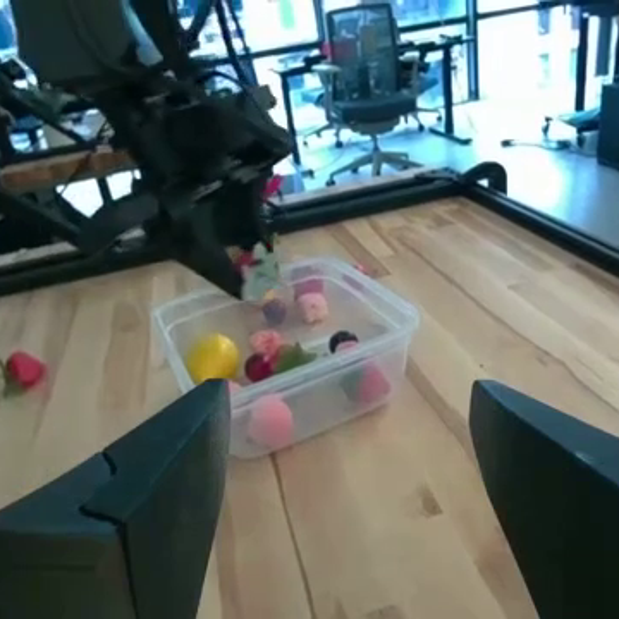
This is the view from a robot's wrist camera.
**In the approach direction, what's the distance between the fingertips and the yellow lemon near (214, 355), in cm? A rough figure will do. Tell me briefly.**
Still 30 centimeters.

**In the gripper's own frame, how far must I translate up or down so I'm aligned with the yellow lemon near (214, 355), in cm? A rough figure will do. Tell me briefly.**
Move 13 centimeters down.

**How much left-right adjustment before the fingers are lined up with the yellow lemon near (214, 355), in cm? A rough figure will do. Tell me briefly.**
For the yellow lemon near (214, 355): 9 centimeters to the left.

